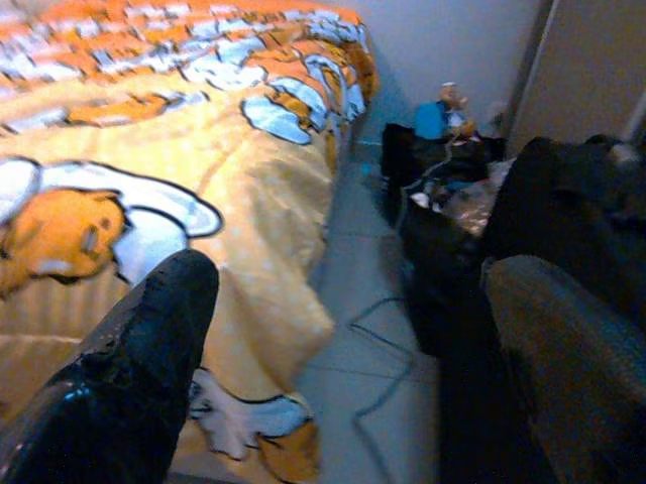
Guess how far pixel (x=217, y=88) is from the lens. Answer: Along the camera's viewing axis, pixel (x=217, y=88) is 0.674 m out.
Compute the norm of the vector from pixel (x=217, y=88) to pixel (x=260, y=179). Answer: The Euclidean distance from pixel (x=217, y=88) to pixel (x=260, y=179) measures 0.268 m.
How far back from the lens is pixel (x=27, y=333)? Answer: In this image, the depth of pixel (x=27, y=333) is roughly 0.457 m.
Along the viewing direction, how far away is pixel (x=317, y=204)? Answer: Relative to the camera, pixel (x=317, y=204) sits at a depth of 0.630 m.
